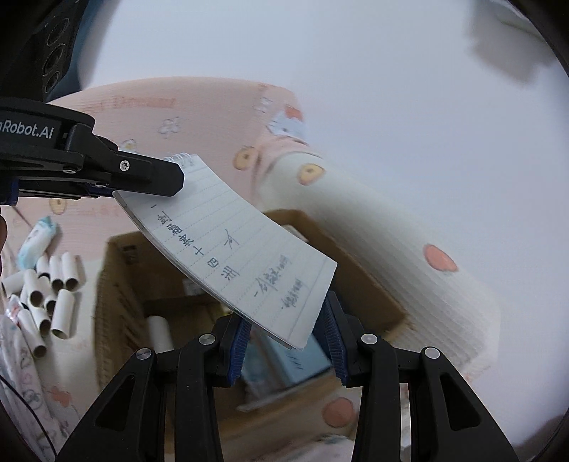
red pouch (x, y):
Not in the image
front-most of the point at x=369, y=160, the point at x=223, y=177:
The point at x=369, y=160
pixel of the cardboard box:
x=359, y=284
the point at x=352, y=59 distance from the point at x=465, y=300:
0.502 m
